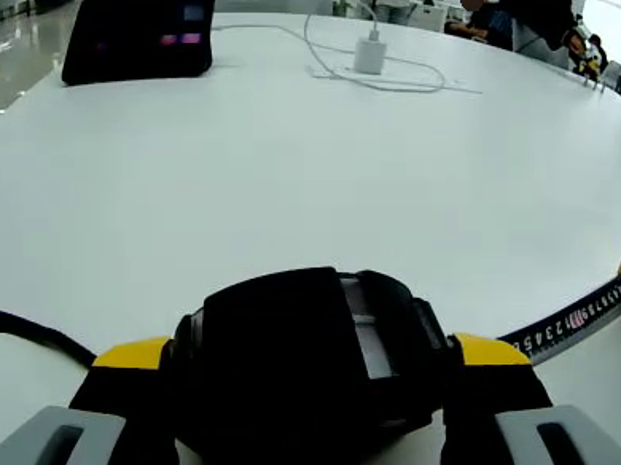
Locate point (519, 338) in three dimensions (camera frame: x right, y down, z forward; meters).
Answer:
(0.114, 0.063, 0.155)

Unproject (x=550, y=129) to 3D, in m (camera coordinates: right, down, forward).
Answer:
(0.393, -0.155, 0.431)

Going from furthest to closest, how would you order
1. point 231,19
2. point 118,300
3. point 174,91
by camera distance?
point 231,19
point 174,91
point 118,300

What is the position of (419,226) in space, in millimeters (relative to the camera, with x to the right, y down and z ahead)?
(78, -3, 232)

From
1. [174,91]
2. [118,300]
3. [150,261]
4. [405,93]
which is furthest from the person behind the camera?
[405,93]

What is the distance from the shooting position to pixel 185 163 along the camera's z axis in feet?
0.84

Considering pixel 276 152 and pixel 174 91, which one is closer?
pixel 276 152

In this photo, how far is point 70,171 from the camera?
0.23 m

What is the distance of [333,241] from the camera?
0.704ft

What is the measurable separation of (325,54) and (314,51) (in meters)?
0.03

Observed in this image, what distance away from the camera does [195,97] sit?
354 mm

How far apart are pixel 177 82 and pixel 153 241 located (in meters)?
0.29

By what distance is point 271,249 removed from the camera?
20.4cm

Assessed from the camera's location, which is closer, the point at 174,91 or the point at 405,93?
the point at 174,91

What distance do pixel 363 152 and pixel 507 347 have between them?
0.24 meters

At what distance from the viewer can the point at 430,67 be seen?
1.894 feet

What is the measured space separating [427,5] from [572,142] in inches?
131.02

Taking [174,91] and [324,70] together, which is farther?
[324,70]

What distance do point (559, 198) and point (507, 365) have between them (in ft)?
0.97

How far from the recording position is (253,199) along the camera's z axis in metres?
0.23

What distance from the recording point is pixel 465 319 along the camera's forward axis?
0.18 m

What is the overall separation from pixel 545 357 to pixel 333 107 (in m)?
0.33

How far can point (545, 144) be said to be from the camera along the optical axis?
1.257 ft
